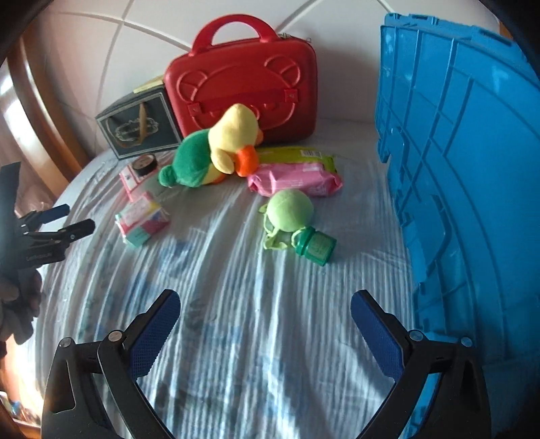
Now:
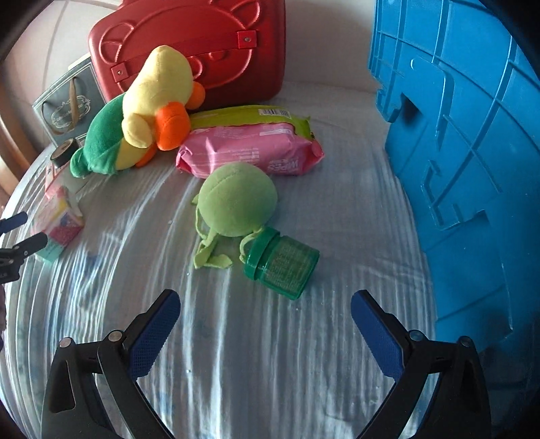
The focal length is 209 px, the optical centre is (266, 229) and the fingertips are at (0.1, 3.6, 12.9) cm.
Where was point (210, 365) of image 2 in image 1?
[270, 306]
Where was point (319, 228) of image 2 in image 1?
[338, 229]
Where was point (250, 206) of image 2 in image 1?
[299, 215]
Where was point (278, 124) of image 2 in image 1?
[313, 164]
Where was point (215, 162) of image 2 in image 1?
[276, 187]
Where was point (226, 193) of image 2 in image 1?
[286, 207]
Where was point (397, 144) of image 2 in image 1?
[392, 175]
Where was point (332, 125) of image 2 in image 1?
[350, 159]
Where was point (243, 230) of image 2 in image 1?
[294, 228]
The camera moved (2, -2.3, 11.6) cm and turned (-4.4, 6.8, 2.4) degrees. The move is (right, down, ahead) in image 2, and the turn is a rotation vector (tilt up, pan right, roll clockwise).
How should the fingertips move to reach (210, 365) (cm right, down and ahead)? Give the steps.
In image 1: (270, 306)
Lens distortion: too large to triangulate
Depth ~ 11.5 cm
Right of the camera ~ -3.8 cm
Down from the camera ~ 9.1 cm
Offset = (right, down, depth) - fingertips = (-3.8, 9.1, 11.5) - (0.1, 3.6, 12.9) = (-3.9, 5.5, -1.4) cm
Would closing now pinch that exact spot? no
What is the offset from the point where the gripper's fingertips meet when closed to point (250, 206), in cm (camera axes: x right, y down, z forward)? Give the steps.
In image 1: (299, 215)
Lens distortion: small
Without the rotation = (299, 215) rotated by (4.4, -6.8, -2.4) degrees = (273, 198)
Parallax in x = 273 - 250 = 23 px
Pixels from centre = 273 - 266 = 7 px
Depth = (focal length * move right - pixels from centre * move ahead) / parallax = (209 * 2 - 7 * 11.6) / 23 = (418 - 81.2) / 23 = 336.8 / 23 = 14.6 cm
Right of the camera = (x - centre x) * depth / focal length = (250 - 266) * 14.6 / 209 = -1.1 cm
Down from the camera = (y - centre y) * depth / focal length = (206 - 229) * 14.6 / 209 = -1.6 cm
Offset = (right, down, depth) - fingertips = (-1.1, -1.6, 14.6) - (0.1, 3.6, 12.9) = (-1.2, -5.2, 1.7) cm
Would closing now pinch that exact spot? no
